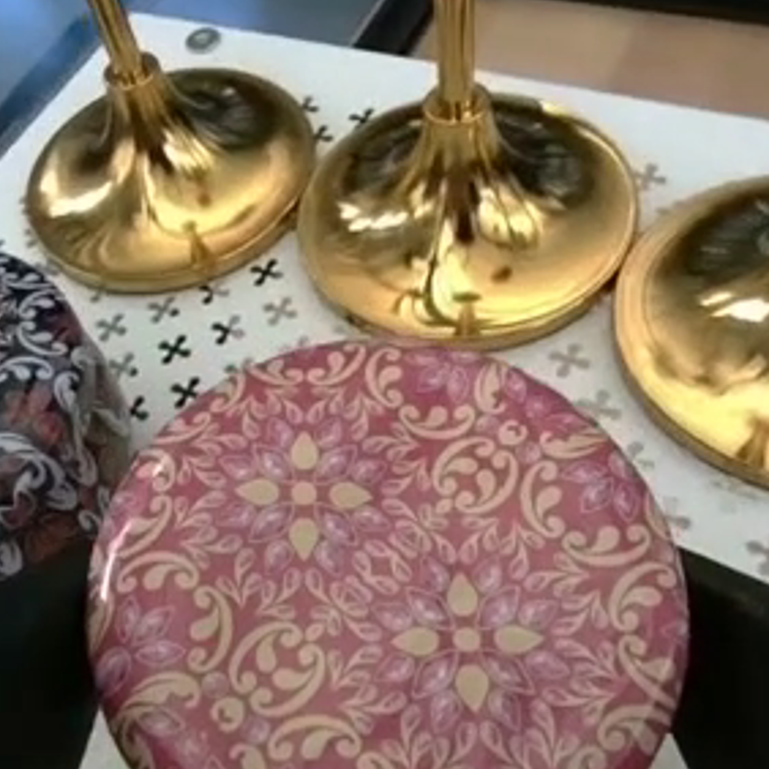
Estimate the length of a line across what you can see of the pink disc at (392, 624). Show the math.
Actual size ≈ 5.4 cm
Edge pixels: (91, 624), (685, 624)
Size in pixels = 685 - 91 = 594 px
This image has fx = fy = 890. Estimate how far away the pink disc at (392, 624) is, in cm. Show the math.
Depth = focal length · actual size / size in pixels = 890 · 5.4 / 594 = 8.1 cm
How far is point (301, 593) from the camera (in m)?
0.08
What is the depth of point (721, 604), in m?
0.09
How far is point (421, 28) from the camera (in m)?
0.46
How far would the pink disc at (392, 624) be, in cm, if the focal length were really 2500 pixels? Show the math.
Depth = focal length · actual size / size in pixels = 2500 · 5.4 / 594 = 22.7 cm
